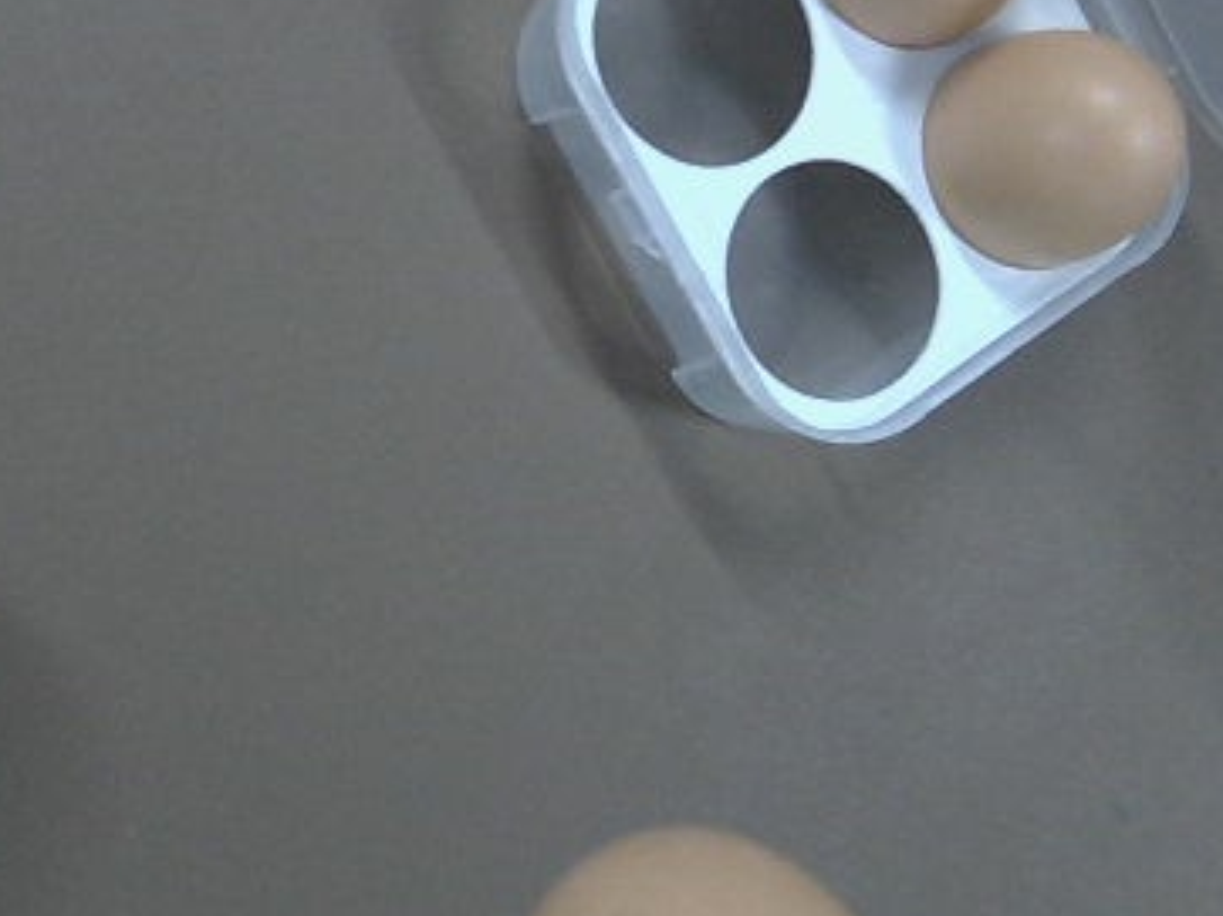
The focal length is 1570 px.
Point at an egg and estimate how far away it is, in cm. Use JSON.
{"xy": [1055, 126], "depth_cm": 26.7}
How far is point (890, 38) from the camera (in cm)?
28.1
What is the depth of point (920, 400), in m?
0.272
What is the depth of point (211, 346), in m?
0.269
